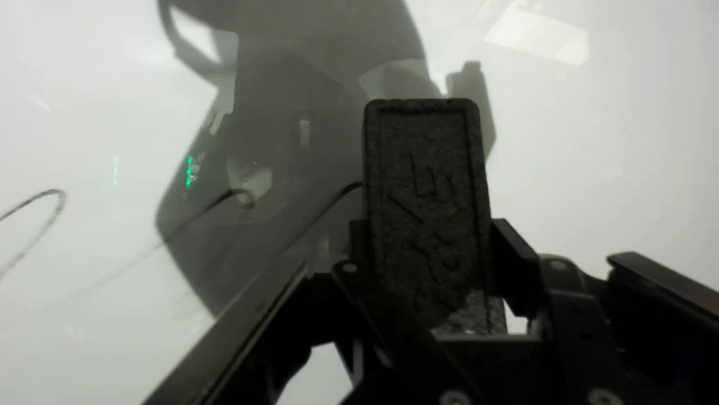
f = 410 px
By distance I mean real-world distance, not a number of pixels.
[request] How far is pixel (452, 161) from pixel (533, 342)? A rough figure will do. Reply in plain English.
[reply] Close to 8 centimeters.
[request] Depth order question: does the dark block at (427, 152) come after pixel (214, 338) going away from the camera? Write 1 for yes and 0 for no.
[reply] 1
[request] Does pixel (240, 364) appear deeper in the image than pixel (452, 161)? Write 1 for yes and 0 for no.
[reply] 0
